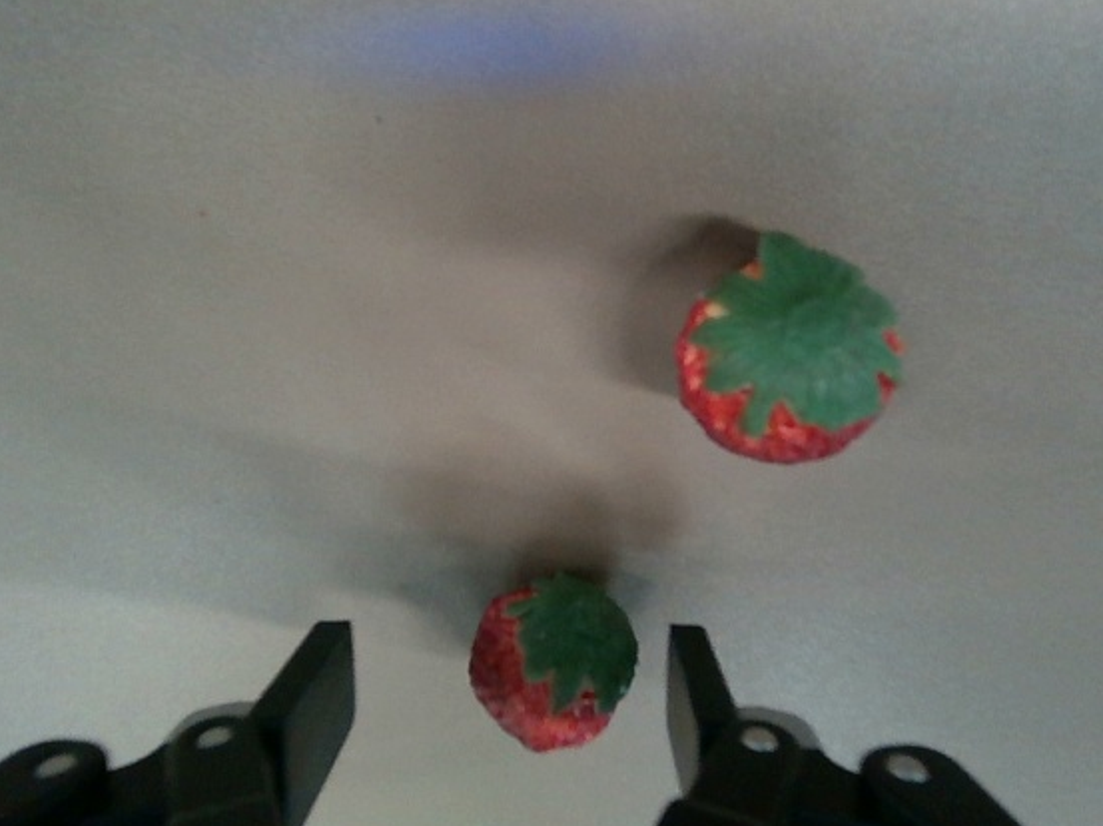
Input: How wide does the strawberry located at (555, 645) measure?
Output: 30 millimetres.
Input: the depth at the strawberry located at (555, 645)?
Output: 146 millimetres.
